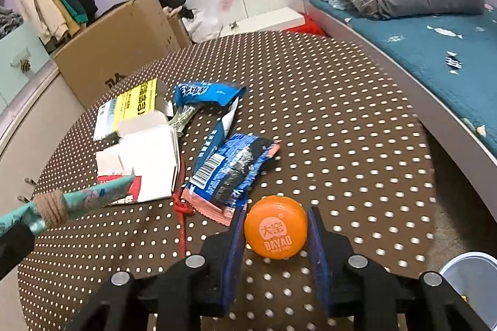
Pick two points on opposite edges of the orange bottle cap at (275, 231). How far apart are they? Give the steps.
Actual span ≈ 3.0 cm
Edges: (272, 259), (280, 196)
Span in the image = √((280 − 272)² + (259 − 196)²) = 64 px
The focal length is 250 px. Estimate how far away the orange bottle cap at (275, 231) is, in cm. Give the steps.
Distance from the camera = focal length × actual span / span in the image = 250 × 3.0 / 64 = 11.7 cm
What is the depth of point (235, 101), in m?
0.26
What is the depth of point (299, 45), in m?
0.34
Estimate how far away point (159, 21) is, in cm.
88.6
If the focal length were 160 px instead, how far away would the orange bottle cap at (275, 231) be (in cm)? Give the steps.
Distance from the camera = focal length × actual span / span in the image = 160 × 3.0 / 64 = 7.5 cm
